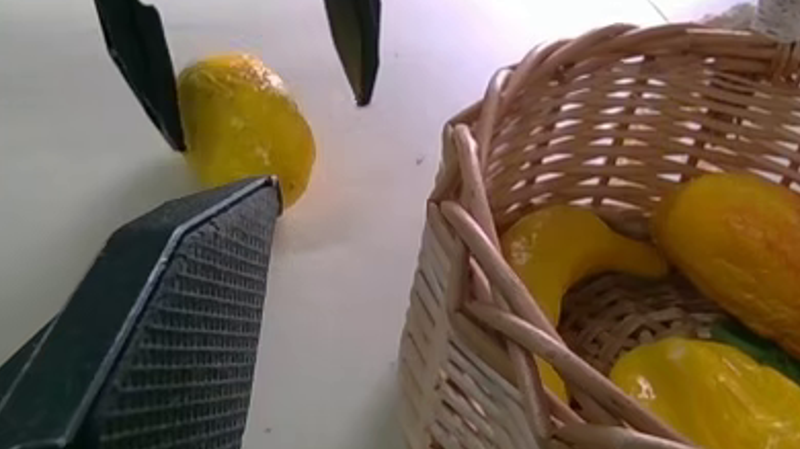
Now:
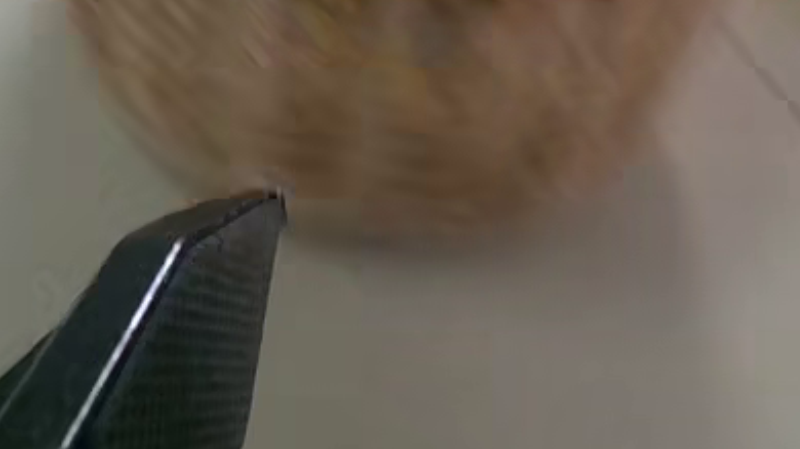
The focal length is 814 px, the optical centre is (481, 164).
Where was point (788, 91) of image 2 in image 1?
out of view
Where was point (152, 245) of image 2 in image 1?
on the gripper
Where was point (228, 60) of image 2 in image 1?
out of view
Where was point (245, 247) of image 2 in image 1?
on the gripper
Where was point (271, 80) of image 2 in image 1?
out of view
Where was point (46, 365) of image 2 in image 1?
on the gripper
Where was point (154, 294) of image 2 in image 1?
on the gripper
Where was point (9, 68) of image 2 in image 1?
out of view
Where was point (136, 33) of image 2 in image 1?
out of view
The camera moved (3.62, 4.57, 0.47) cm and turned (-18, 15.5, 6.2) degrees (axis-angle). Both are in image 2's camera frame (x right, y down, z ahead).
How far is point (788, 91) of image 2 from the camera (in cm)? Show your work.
In image 1: out of view, so can't triangulate
Depth ≈ 32.5 cm
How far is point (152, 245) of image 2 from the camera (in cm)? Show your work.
In image 1: it moves with the camera, so can't triangulate
Depth ≈ 7.4 cm
